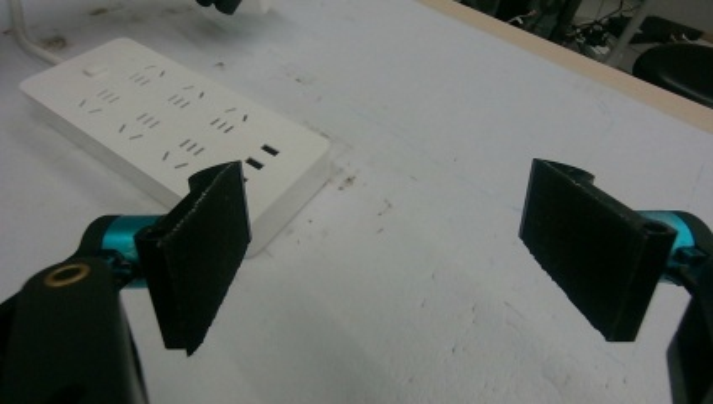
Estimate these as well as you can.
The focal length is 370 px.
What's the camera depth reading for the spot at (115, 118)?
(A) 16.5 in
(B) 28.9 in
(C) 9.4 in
C
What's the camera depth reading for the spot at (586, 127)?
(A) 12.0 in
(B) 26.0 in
A
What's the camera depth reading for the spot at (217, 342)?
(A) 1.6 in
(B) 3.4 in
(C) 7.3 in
C
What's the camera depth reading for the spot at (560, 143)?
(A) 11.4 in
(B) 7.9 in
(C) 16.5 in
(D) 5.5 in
A
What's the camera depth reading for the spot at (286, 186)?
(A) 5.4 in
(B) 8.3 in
B
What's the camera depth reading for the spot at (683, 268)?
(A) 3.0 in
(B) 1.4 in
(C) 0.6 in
A
